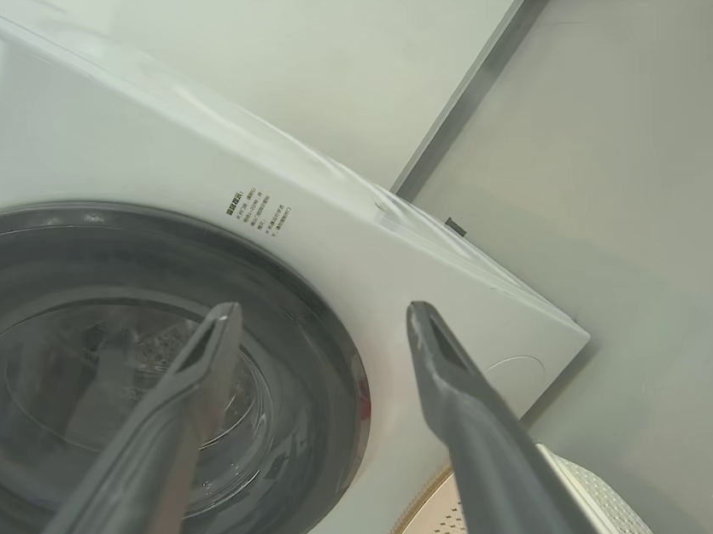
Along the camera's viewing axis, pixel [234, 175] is 352 mm out.
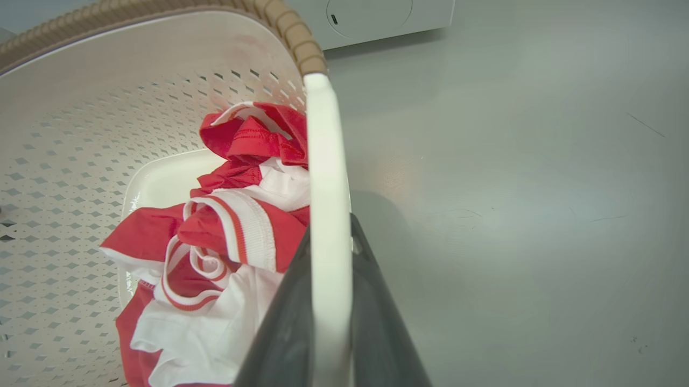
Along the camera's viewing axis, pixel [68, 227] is 202 mm out.
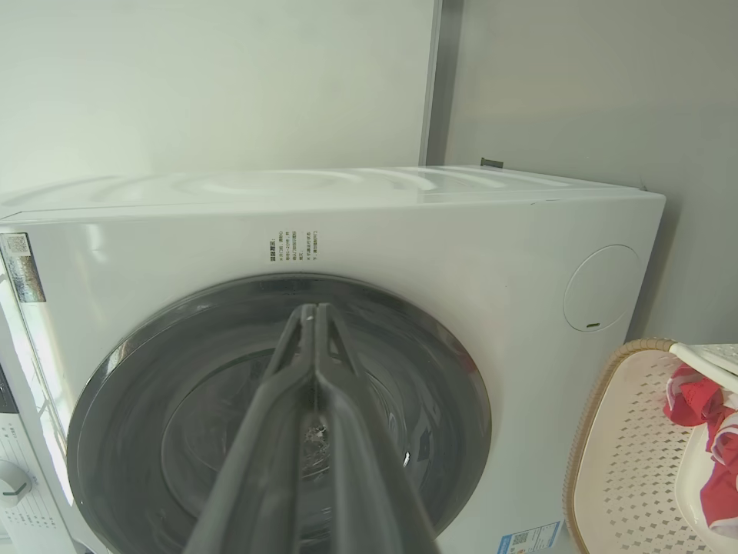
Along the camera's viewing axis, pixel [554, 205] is 436 mm out.
